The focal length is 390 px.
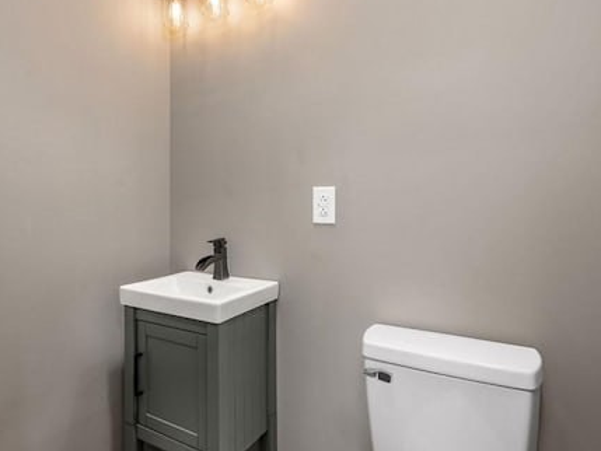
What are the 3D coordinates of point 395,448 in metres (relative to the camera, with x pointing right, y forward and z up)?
(0.24, 1.04, -0.57)

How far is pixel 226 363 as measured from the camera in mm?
1126

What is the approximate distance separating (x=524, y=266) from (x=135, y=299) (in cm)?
112

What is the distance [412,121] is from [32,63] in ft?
3.68

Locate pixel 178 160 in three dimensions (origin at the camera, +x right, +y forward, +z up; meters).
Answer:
(-0.49, 1.56, 0.26)

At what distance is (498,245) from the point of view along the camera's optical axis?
105cm

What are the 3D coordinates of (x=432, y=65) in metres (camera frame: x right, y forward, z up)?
(0.37, 1.10, 0.45)

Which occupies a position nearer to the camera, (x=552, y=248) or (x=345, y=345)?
(x=552, y=248)

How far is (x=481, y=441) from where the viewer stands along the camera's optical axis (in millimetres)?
943

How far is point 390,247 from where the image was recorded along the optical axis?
1182 mm

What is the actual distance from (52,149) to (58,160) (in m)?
0.04

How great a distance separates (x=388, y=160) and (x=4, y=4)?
45.7 inches

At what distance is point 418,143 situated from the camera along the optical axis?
113 centimetres

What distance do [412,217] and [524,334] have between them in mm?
405

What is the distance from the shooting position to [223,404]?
1.12m

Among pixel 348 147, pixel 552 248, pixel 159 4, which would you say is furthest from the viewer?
pixel 159 4

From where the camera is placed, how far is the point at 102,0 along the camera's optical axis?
4.25 feet

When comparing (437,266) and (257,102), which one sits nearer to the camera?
(437,266)

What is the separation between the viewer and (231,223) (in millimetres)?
1438

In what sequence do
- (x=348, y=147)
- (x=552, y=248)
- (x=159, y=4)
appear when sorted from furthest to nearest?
(x=159, y=4), (x=348, y=147), (x=552, y=248)

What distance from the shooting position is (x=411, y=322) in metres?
1.16

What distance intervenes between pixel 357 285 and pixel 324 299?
0.13 metres

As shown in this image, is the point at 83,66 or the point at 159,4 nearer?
the point at 83,66
